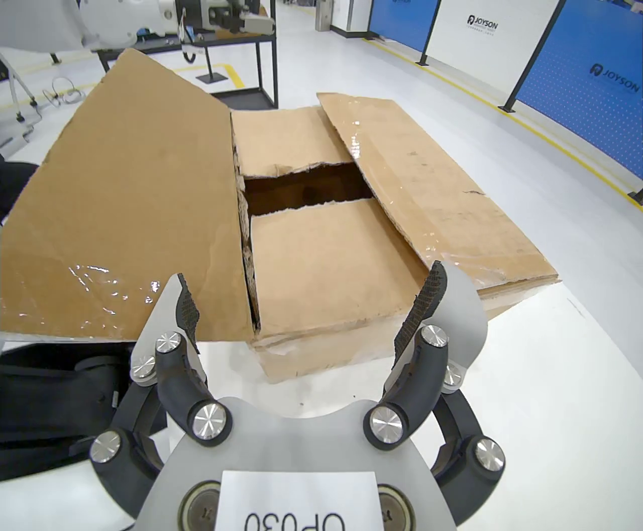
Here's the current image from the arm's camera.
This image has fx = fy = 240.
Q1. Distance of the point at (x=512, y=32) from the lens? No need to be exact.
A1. roughly 200 centimeters

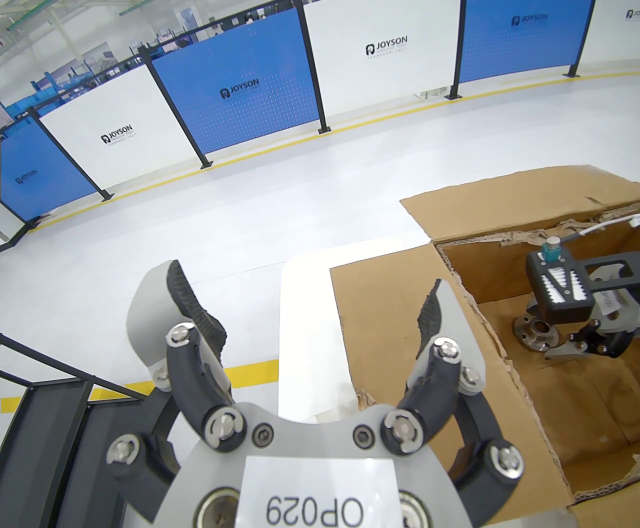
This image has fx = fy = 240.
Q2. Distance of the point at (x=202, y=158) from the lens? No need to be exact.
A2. roughly 271 centimeters

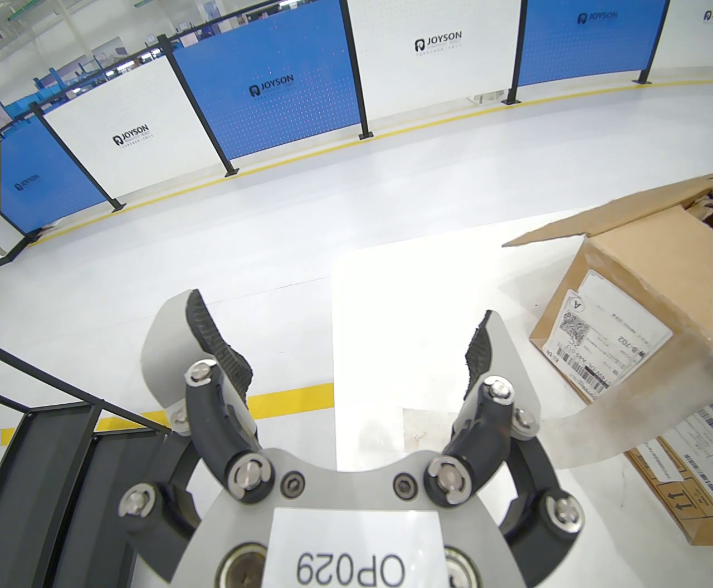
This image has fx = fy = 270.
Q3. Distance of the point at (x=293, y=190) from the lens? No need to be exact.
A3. roughly 217 centimeters

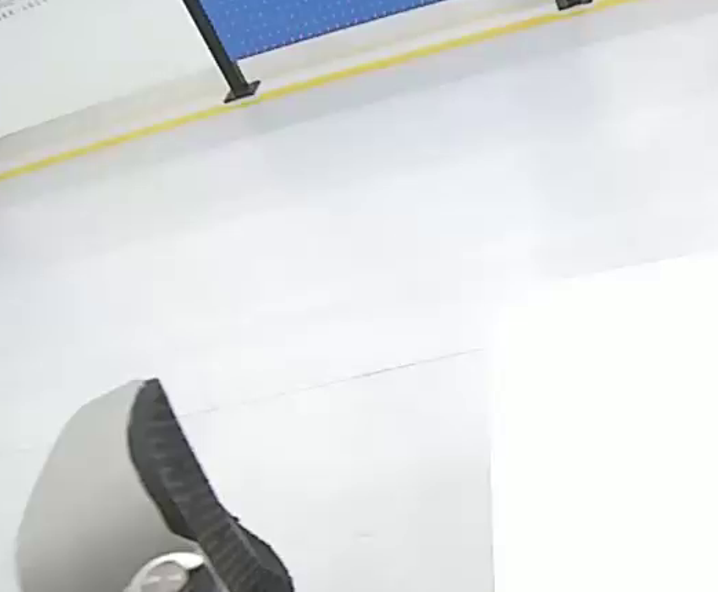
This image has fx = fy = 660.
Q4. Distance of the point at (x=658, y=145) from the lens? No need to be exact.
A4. roughly 178 centimeters

